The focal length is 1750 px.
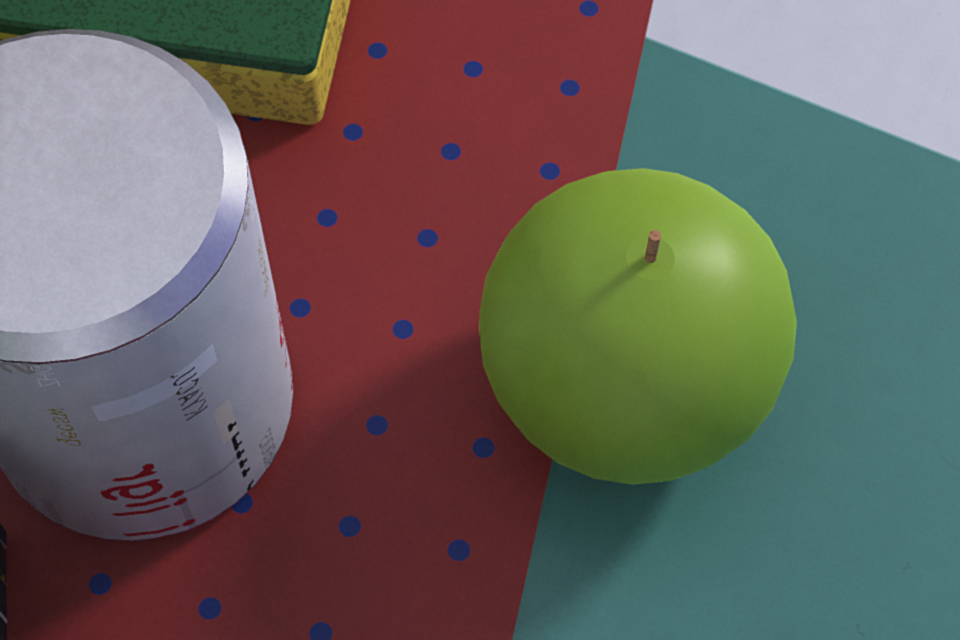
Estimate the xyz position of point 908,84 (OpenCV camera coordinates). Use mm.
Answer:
(388, -213, 1588)

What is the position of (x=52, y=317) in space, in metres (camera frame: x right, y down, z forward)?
(-0.078, 0.000, 0.321)

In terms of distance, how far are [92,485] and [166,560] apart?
4.3 cm

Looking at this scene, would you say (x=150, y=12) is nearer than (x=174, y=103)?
No

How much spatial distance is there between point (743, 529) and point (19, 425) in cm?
17.3

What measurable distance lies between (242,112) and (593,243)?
0.425 ft

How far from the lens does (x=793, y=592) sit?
1.360 feet

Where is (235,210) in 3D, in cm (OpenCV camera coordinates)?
(-4.7, -2.1, 33.5)

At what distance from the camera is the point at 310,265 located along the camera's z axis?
0.451 m

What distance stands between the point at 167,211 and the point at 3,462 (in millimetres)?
92

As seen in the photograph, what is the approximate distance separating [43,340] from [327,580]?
11.8 centimetres

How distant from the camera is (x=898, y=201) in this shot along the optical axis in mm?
461

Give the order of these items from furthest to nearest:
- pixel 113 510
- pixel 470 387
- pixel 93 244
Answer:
1. pixel 470 387
2. pixel 113 510
3. pixel 93 244

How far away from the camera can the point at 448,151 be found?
1.529ft

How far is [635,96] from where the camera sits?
0.475 metres

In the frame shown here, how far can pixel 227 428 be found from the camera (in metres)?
0.383

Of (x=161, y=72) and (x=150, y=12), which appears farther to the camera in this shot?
(x=150, y=12)

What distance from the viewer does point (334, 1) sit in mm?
459

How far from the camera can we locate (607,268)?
1.234 feet

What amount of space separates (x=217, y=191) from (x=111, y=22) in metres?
0.131

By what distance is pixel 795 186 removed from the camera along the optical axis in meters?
0.463

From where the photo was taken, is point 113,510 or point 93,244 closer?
point 93,244

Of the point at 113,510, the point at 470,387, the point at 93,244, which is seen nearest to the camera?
the point at 93,244
